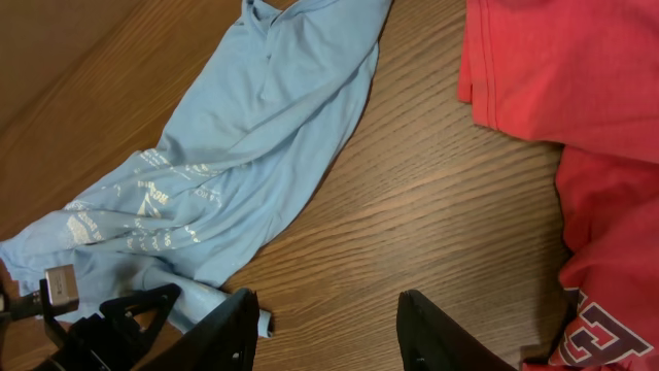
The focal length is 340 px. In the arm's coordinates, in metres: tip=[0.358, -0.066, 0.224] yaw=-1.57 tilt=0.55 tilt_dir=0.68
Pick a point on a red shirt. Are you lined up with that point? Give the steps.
Red shirt: pixel (577, 62)
Spot straight below the gripper: (417, 220)
Offset right in the image ≈ 0.116 m
Offset up in the image ≈ 0.124 m
Image right, in the arm's axes = (cos(yaw), sin(yaw)) = (cos(-1.57), sin(-1.57)) = (0.001, -1.000)
Image up, in the arm's axes = (-sin(yaw), cos(yaw)) = (1.000, 0.001)
Move = offset right × image right + offset up × image up = 0.116 × (0.001, -1.000) + 0.124 × (1.000, 0.001) = (0.124, -0.116) m
Goal = tip + move = (0.358, -0.066) + (0.124, -0.116) = (0.482, -0.182) m
Distance to move = √(0.124² + (-0.116)²) = 0.170 m
Lined up (within 0.02 m)? 0.170 ≥ 0.02, so no
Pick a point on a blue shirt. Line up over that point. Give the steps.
Blue shirt: pixel (228, 155)
Spot straight below the gripper: (417, 220)
Offset right in the image ≈ -0.202 m
Offset up in the image ≈ 0.065 m
Image right, in the arm's axes = (cos(yaw), sin(yaw)) = (cos(-1.57), sin(-1.57)) = (0.001, -1.000)
Image up, in the arm's axes = (-sin(yaw), cos(yaw)) = (1.000, 0.001)
Move = offset right × image right + offset up × image up = -0.202 × (0.001, -1.000) + 0.065 × (1.000, 0.001) = (0.065, 0.202) m
Goal = tip + move = (0.358, -0.066) + (0.065, 0.202) = (0.423, 0.136) m
Distance to move = √(0.065² + 0.202²) = 0.212 m
Lined up before the move (within 0.02 m)? 0.212 ≥ 0.02, so no
